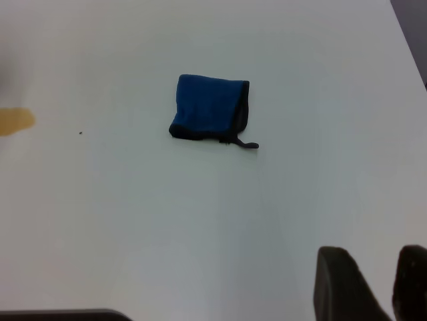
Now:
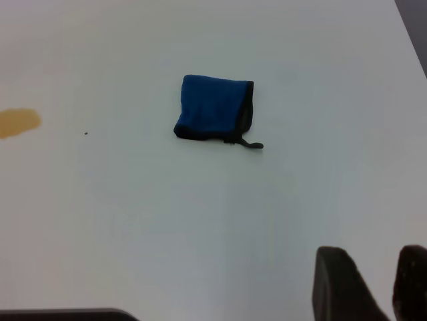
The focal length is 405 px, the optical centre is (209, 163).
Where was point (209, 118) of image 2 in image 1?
[204, 117]
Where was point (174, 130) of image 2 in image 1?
[169, 130]
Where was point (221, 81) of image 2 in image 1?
[217, 81]
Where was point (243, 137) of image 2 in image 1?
[239, 137]
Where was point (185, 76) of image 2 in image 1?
[181, 76]
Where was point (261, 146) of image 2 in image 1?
[257, 145]
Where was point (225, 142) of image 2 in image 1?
[220, 141]
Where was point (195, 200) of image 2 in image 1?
[190, 200]
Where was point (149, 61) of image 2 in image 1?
[145, 60]
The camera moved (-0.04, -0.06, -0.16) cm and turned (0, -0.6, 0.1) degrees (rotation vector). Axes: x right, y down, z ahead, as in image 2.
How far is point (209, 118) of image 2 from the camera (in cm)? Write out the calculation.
Same point in image 1: (204, 117)
Lens distortion: small
Corrected for the turn = (204, 117) rotated by (0, 0.6, -0.1) degrees = (208, 117)
Shift in x = 208 - 209 = -1 px, too small to triangulate
Depth ~ 58.1 cm
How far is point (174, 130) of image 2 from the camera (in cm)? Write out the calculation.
Same point in image 1: (169, 130)
Lens distortion: small
Corrected for the turn = (169, 130) rotated by (0, 0.6, -0.1) degrees = (173, 130)
Shift in x = 173 - 174 = -1 px, too small to triangulate
Depth ~ 57.4 cm
